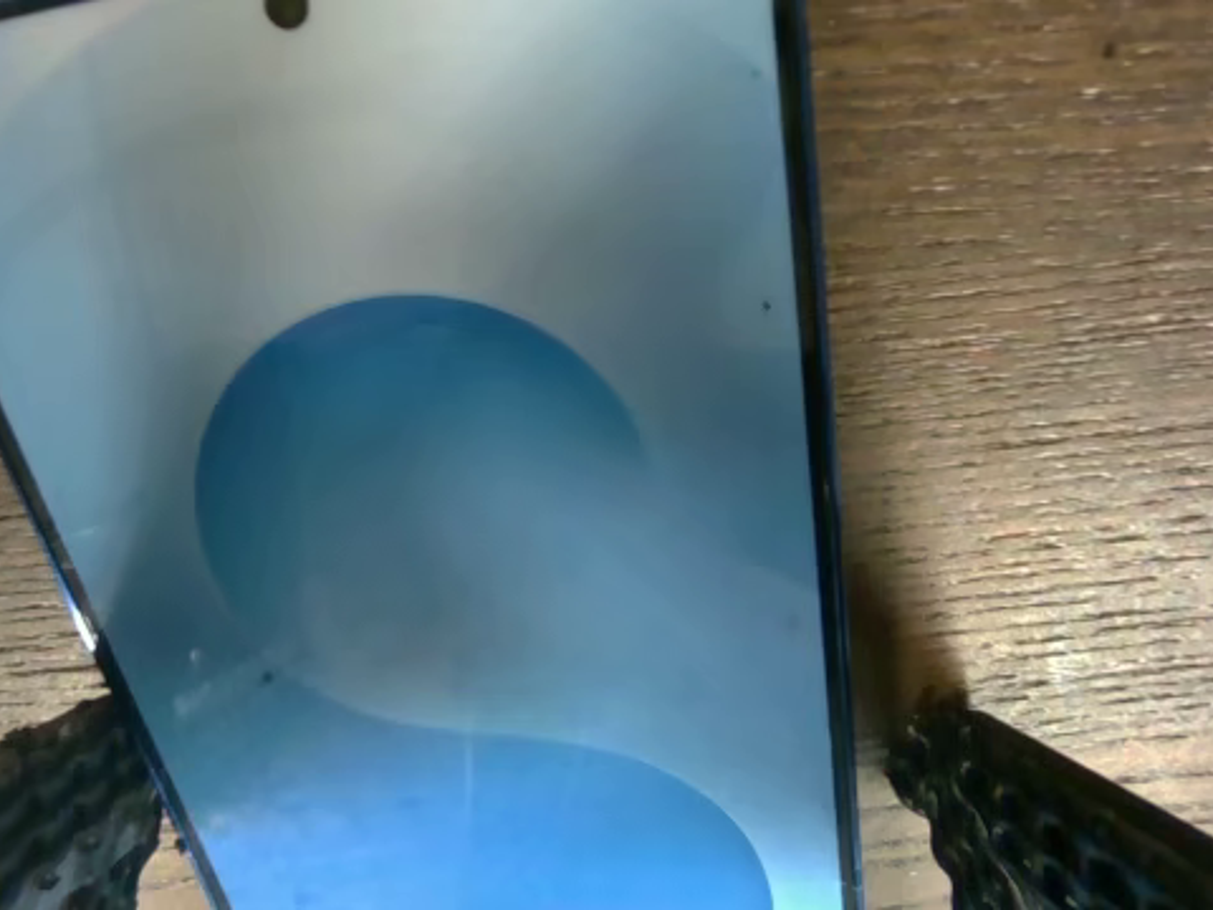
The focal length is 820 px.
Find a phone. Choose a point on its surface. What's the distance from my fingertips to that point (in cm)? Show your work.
Where the fingertips would meet: at (551, 747), depth ≈ 9.5 cm
Phone: at (365, 256), depth ≈ 7.5 cm
Forward = object depth - fingertip depth = 7.5 - 9.5 = -2.0 cm
Right of the fingertips ≈ -1.7 cm
Down from the fingertips ≈ -5.2 cm
Distance = √(forward² + right² + down²) = √((-2.0)² + (-1.7)² + (-5.2)²) = 5.8 cm
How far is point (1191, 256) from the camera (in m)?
0.076
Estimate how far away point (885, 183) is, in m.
0.074
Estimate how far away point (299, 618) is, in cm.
8.7
